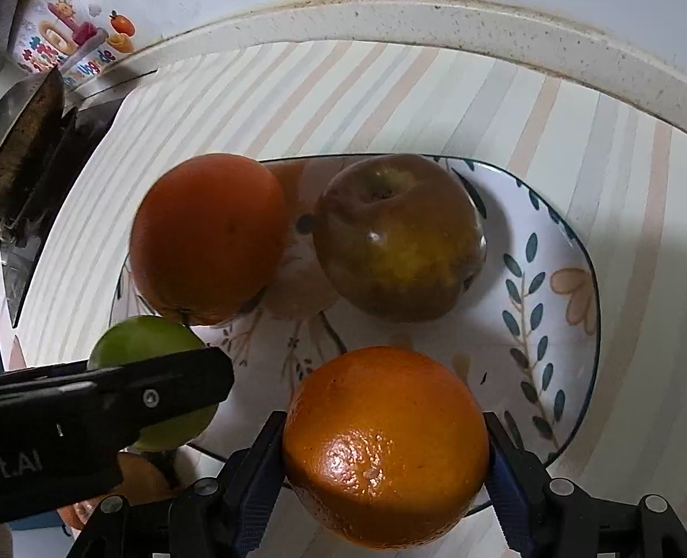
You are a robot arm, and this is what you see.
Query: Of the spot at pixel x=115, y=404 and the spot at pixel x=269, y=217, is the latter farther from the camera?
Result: Yes.
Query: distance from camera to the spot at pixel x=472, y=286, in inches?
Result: It's about 5.7 inches away.
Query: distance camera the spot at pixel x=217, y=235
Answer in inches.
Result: About 5.1 inches.
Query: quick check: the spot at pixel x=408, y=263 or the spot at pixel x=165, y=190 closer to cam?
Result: Should be the spot at pixel x=408, y=263.
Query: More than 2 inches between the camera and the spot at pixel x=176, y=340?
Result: Yes.
